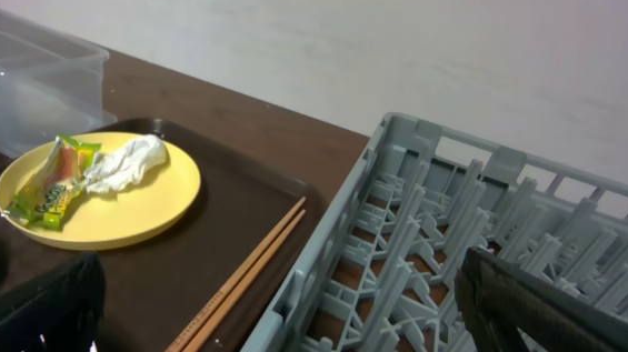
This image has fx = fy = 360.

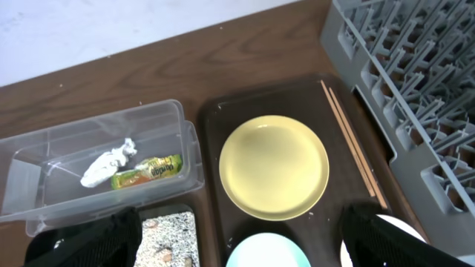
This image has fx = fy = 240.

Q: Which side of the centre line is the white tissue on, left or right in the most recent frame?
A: Left.
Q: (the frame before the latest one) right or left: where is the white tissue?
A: Left.
